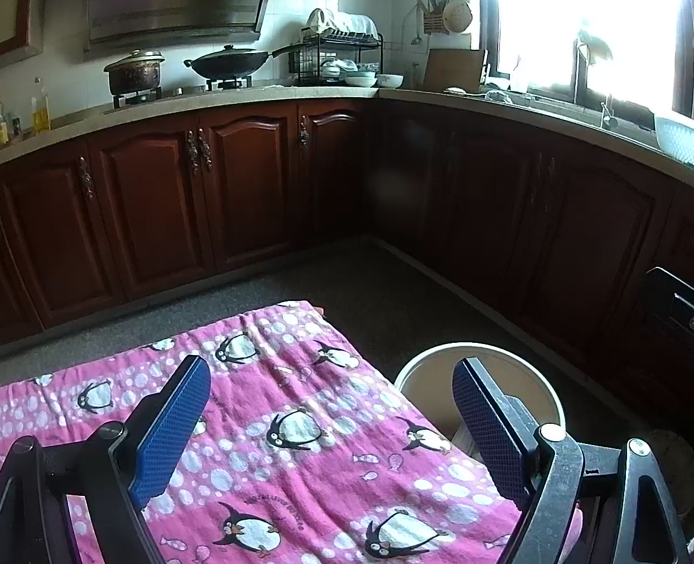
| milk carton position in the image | Milk carton not found |
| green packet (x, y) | Not in frame |
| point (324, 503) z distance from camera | 24.7 cm |
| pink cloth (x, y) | (279, 445) |
